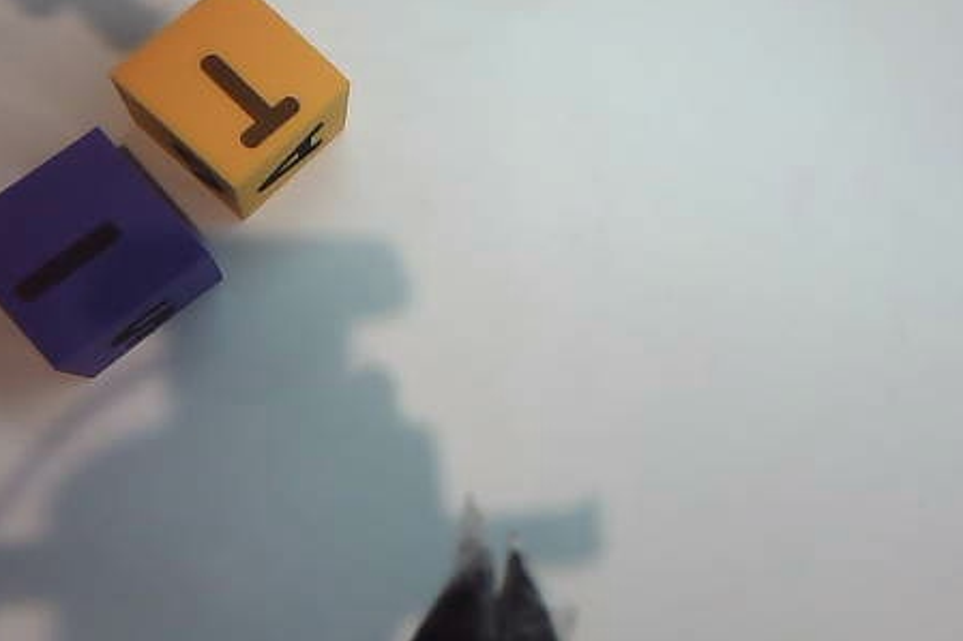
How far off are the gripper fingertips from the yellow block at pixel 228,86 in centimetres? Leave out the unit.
24.2
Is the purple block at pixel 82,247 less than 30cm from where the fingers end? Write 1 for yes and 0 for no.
1
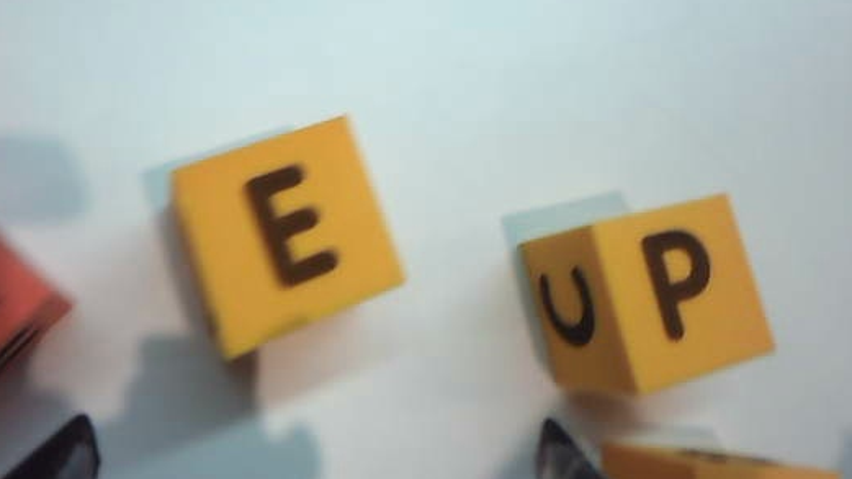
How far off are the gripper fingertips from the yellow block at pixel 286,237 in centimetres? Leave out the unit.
10.2
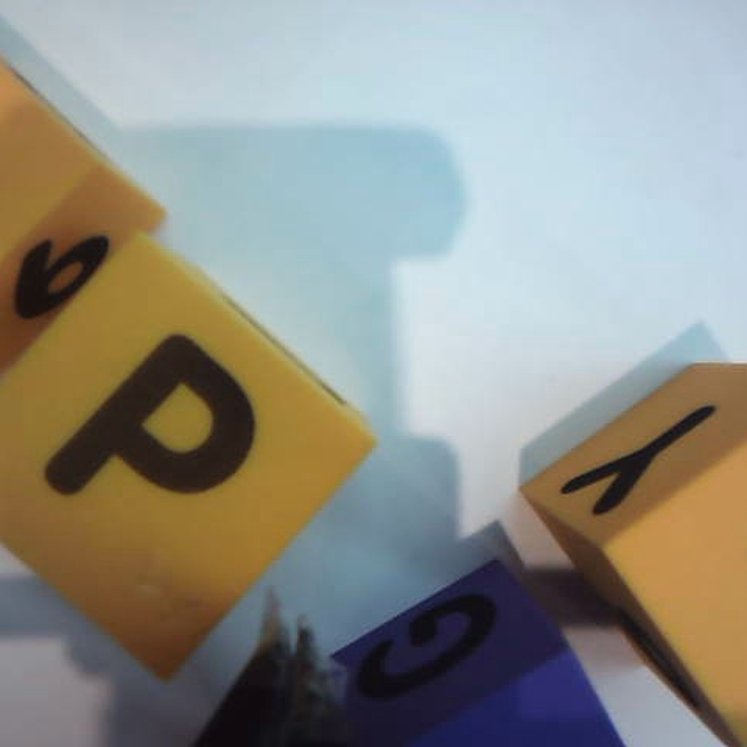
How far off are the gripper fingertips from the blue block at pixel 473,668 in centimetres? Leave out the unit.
4.1
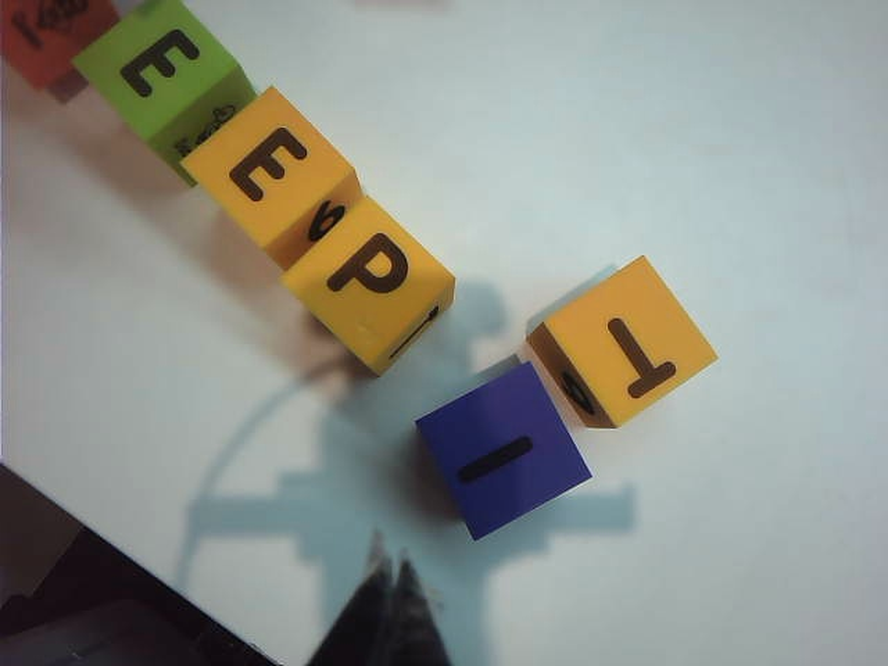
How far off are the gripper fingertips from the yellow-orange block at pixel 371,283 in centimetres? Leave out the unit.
16.6
